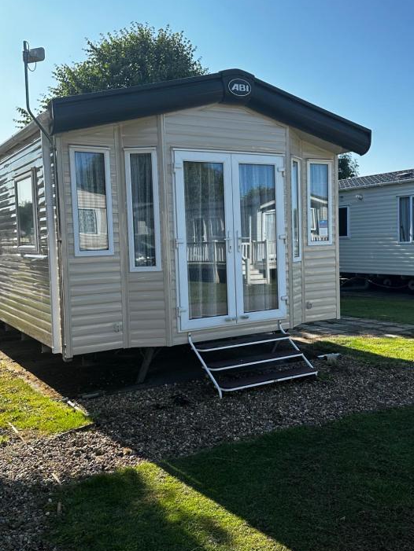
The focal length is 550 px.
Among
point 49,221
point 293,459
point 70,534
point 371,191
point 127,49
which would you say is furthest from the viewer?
point 127,49

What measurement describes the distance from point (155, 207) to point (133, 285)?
33.2 inches

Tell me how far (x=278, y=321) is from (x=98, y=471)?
10.4ft

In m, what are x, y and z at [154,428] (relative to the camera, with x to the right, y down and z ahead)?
(-0.44, 1.29, 4.63)

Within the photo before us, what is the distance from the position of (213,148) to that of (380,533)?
417 cm

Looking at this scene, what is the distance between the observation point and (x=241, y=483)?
3581 millimetres

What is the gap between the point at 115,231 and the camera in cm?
566

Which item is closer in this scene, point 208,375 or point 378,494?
point 378,494

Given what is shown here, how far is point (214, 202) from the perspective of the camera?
6.00 m

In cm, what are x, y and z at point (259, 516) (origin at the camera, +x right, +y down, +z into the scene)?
(30, 138, 315)

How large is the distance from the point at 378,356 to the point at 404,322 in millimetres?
3213

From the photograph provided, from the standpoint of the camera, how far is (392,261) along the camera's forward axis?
15.3 m

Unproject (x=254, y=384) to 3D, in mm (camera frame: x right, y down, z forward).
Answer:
(478, 1097, 5512)

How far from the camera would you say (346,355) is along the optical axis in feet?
23.6

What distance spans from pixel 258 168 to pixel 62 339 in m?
2.85

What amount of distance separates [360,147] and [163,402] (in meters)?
4.05

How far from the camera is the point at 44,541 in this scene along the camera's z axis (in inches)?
116

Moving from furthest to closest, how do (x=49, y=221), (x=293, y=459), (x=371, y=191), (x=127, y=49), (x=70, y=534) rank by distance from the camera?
(x=127, y=49)
(x=371, y=191)
(x=49, y=221)
(x=293, y=459)
(x=70, y=534)

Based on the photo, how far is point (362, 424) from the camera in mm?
4616

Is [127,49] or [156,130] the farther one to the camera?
[127,49]

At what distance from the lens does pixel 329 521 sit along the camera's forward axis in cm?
308

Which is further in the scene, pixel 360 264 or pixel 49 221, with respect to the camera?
pixel 360 264

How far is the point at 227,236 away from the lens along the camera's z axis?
606 cm
